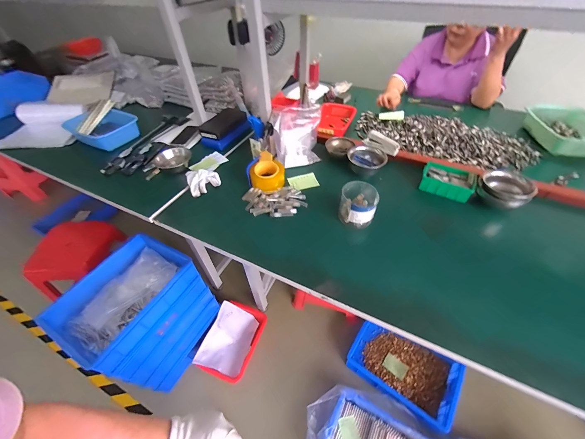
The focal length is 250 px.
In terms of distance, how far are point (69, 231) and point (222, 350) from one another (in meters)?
0.809

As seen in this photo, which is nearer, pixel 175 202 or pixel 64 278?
pixel 175 202

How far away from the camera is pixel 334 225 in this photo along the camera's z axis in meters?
1.077

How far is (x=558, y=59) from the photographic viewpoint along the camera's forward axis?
1136mm

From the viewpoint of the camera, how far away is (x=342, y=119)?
1.052m

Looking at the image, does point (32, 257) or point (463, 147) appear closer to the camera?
point (463, 147)

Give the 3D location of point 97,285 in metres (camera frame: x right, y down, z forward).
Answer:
(-0.663, 0.223, 0.846)

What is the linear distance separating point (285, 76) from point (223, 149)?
0.424 metres

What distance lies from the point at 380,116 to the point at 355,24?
0.473 m

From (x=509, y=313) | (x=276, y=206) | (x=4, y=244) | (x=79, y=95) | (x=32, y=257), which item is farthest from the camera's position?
(x=4, y=244)

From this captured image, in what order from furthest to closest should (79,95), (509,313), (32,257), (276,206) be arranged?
(79,95)
(32,257)
(509,313)
(276,206)

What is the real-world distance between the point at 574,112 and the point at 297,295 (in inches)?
52.96

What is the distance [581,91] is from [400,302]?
4.349 feet

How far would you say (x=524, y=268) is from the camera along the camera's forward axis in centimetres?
85.5

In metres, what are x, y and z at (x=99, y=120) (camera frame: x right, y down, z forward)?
(-0.769, -0.393, 0.993)

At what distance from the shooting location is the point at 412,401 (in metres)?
0.958

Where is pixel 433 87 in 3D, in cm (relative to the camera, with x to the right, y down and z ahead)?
(66.0, -61.6, 116.3)

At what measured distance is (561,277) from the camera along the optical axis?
2.560 feet

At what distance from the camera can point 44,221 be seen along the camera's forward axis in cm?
145.9

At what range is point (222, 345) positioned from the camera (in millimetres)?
1082

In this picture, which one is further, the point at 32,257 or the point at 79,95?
the point at 79,95

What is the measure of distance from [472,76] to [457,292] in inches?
36.13

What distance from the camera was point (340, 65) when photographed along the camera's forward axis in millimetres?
1279
